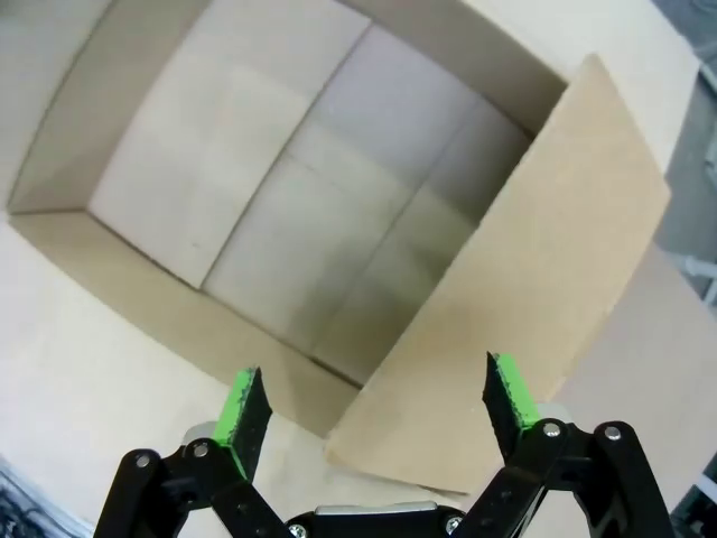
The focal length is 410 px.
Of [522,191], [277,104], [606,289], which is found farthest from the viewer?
[277,104]

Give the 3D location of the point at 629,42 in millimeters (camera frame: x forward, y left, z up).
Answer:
(199, -182, 159)

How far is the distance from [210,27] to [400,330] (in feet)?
1.010

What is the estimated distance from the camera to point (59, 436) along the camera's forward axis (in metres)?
0.366

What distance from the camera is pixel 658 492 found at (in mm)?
65

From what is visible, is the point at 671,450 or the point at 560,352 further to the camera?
the point at 671,450

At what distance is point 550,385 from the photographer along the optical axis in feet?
0.747

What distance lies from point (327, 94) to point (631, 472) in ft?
1.007

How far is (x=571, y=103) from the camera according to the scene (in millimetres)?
166

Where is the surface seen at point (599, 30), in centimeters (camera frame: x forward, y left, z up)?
(19.9, -15.7, 16.1)

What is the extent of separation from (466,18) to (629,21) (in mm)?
121

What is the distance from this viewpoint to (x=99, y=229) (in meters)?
0.314

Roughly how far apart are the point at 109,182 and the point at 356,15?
260 millimetres

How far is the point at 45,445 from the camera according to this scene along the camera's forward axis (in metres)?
0.370

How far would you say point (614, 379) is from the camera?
34.1 centimetres

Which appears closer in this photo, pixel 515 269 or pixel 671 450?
pixel 515 269

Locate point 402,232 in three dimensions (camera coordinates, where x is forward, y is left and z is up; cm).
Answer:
(31.7, -3.4, 3.5)

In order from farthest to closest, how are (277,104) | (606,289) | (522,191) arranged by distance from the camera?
(277,104)
(606,289)
(522,191)

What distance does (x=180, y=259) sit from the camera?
1.053 feet

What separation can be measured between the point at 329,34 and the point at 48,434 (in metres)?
0.527

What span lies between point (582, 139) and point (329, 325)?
0.233 m

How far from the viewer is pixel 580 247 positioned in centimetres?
19.8

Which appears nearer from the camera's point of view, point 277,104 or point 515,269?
point 515,269
